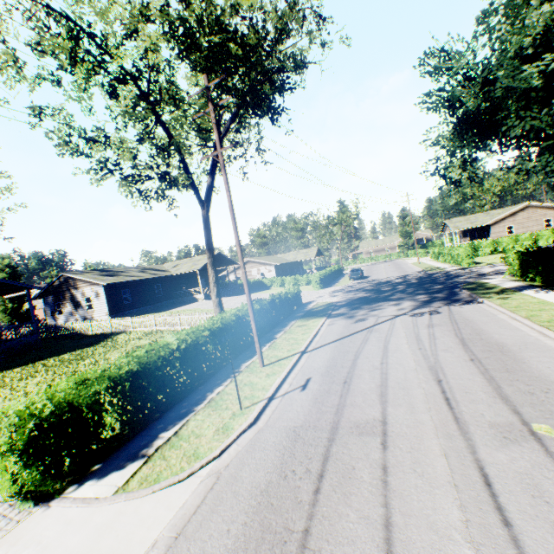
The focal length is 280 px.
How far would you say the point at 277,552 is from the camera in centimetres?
399

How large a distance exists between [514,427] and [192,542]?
6.34 meters

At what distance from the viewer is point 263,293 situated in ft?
126

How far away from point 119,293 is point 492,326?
3317 centimetres

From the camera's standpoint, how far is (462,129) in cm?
1167

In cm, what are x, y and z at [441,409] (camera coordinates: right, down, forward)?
(390, 314, 659)

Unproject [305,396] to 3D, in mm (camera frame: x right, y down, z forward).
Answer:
(891, 3659, 8516)

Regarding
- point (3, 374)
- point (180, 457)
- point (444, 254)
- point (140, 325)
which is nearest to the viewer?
point (180, 457)

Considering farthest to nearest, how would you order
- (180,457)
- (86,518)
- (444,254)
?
1. (444,254)
2. (180,457)
3. (86,518)

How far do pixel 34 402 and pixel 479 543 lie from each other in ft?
29.7

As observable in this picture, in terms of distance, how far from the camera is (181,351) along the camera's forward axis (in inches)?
404

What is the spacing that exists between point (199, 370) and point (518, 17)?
660 inches

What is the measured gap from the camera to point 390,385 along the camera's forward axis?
813 centimetres

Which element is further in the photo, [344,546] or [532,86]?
[532,86]

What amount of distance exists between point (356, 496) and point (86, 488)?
573 cm

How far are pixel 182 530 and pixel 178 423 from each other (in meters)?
3.67

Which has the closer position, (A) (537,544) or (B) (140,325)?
(A) (537,544)

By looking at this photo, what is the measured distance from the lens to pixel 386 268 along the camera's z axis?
1959 inches

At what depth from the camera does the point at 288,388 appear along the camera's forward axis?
9.29 m

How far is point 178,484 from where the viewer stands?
18.8 feet

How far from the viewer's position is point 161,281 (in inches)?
1470

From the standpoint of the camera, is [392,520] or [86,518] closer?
[392,520]

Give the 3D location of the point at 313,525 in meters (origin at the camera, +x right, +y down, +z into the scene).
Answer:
(0.57, 3.85, 4.30)
